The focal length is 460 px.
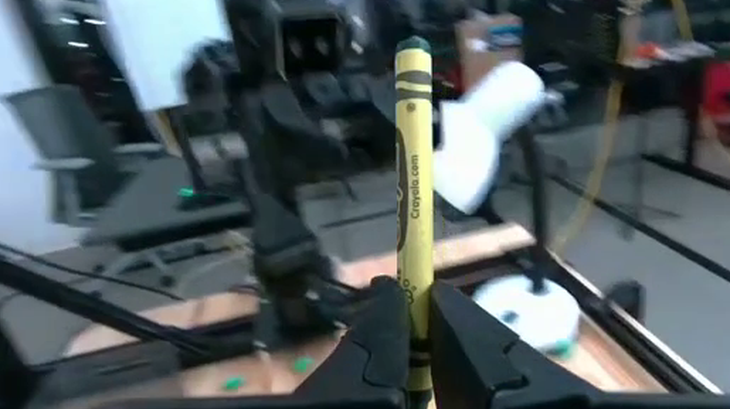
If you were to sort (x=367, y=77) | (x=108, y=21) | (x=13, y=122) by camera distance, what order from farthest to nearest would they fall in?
(x=13, y=122) → (x=108, y=21) → (x=367, y=77)

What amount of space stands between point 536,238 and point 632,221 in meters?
2.157

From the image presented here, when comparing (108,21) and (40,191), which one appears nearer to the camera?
(108,21)

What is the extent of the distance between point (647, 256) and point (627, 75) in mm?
847

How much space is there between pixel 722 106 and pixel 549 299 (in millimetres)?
3375

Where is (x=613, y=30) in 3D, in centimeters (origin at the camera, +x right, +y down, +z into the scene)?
(115.3, -80.9, 210.5)

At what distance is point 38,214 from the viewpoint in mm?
3096

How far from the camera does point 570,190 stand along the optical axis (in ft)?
9.372

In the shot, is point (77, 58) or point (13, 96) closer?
point (13, 96)

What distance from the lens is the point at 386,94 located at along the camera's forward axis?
0.309 m

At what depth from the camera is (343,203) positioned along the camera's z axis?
10.527 ft

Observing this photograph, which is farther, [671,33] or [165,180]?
[671,33]

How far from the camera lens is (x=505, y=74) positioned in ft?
1.556

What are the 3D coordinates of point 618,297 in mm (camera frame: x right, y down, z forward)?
(313, 115, 547)

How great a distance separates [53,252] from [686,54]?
13.090ft

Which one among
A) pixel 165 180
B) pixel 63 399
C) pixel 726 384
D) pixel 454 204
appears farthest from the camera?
pixel 726 384

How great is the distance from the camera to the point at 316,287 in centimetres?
62.6

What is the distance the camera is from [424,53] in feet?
0.345

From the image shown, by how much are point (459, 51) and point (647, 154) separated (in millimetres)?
1827

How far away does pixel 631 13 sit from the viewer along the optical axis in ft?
7.014

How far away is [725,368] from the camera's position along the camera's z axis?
142.0 centimetres

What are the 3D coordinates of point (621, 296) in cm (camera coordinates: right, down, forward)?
(31.7, 11.4, 54.8)

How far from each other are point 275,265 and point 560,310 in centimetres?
35.4
